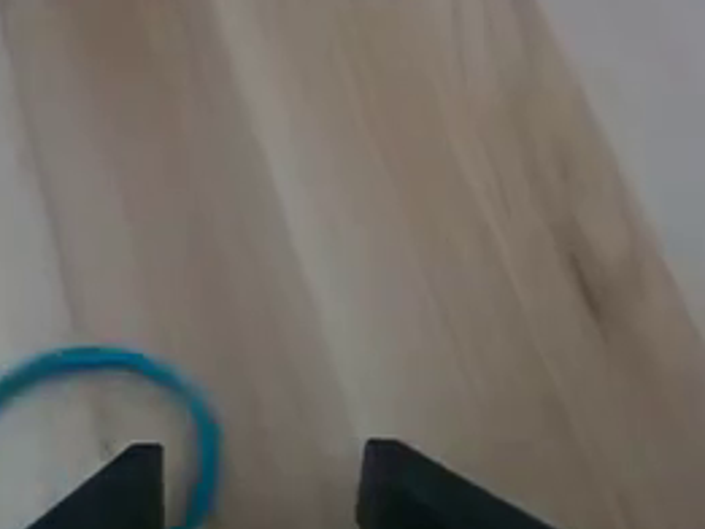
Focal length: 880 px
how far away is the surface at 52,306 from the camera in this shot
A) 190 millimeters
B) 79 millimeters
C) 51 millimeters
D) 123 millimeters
D)
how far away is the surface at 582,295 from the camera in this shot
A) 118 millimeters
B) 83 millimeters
A)
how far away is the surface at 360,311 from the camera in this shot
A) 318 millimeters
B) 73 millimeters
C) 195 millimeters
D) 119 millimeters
D)
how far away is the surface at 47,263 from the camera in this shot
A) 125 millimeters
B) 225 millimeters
A)
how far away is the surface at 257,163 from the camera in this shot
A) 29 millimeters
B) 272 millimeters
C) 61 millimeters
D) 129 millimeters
D)
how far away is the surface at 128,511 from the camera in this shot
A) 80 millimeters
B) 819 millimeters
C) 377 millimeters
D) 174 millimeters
A)
